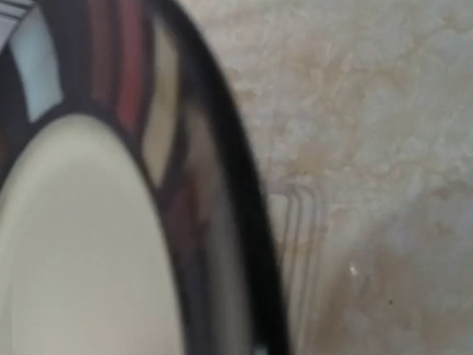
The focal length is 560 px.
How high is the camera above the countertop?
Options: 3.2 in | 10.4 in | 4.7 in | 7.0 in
10.4 in
